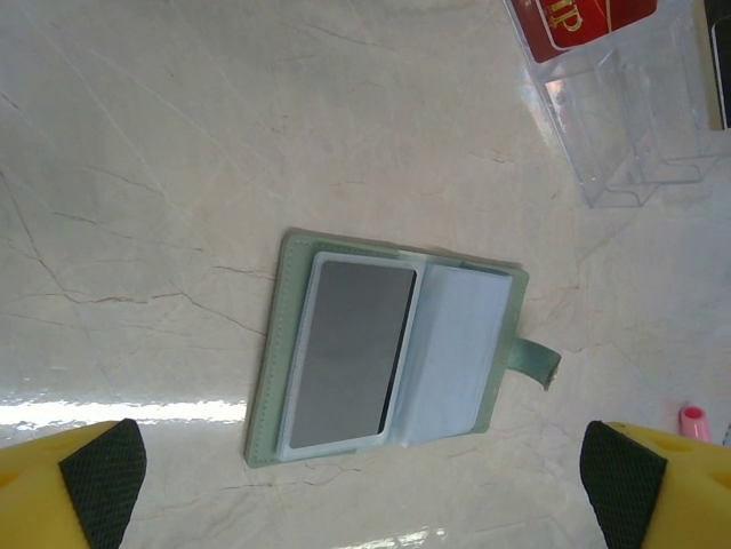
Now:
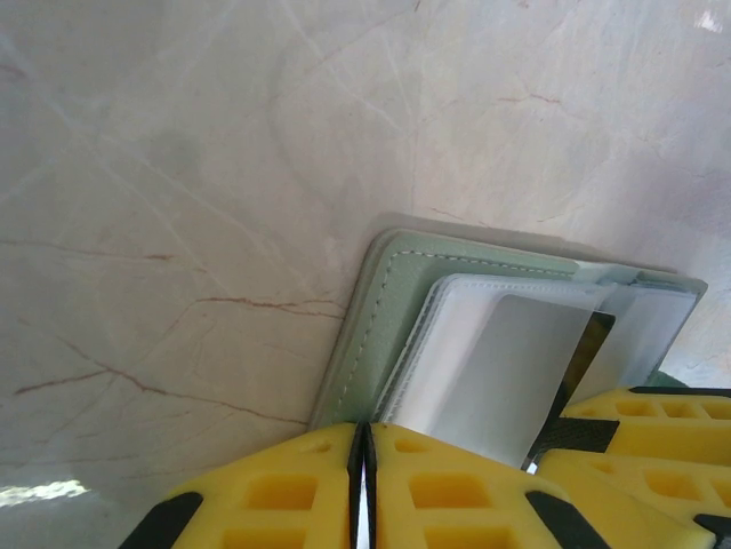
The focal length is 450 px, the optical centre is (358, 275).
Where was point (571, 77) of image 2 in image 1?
[366, 172]
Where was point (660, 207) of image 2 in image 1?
[463, 229]
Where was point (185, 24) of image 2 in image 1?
[205, 175]
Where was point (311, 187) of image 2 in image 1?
[252, 223]
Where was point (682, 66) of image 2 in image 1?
[436, 160]
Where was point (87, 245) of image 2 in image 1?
[176, 244]
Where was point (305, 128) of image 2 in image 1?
[247, 202]
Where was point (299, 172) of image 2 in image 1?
[246, 218]
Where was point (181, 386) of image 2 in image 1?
[207, 303]
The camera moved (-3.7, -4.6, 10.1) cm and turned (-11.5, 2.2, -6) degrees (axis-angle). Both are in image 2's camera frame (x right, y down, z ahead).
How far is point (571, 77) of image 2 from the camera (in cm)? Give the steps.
Match in image 1: (366, 172)
Lens distortion: small
Corrected for the turn = (366, 172) rotated by (11.5, -2.2, 6) degrees = (365, 72)
Disparity in x = 365 - 571 = -206 px
Pixels from centre = 365 - 358 = 7 px
Depth = (focal length * move right - pixels from centre * move ahead) / disparity = (450 * (-3.7) - 7 * 10.1) / (-206) = (-1665 - 70.7) / (-206) = -1735.7 / (-206) = 8.4 cm
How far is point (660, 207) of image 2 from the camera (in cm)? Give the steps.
Match in image 1: (463, 229)
Lens distortion: small
Corrected for the turn = (463, 229) rotated by (11.5, -2.2, 6) degrees = (458, 146)
Disparity in x = 458 - 660 = -202 px
Pixels from centre = 458 - 358 = 100 px
Depth = (focal length * move right - pixels from centre * move ahead) / disparity = (450 * (-3.7) - 100 * 10.1) / (-202) = (-1665 - 1010) / (-202) = -2675 / (-202) = 13.2 cm
